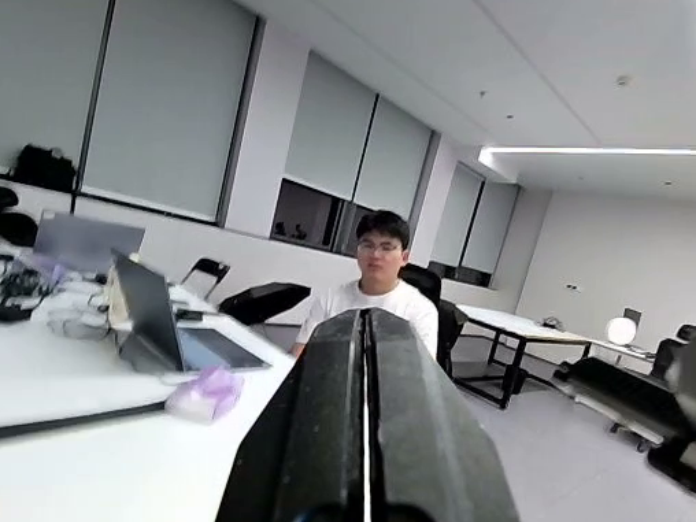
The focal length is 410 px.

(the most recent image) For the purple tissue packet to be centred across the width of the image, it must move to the right.
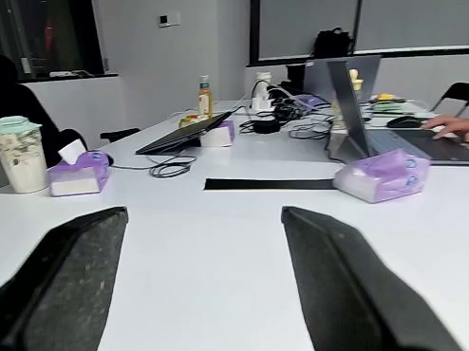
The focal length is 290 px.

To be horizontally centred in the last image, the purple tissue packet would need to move left.
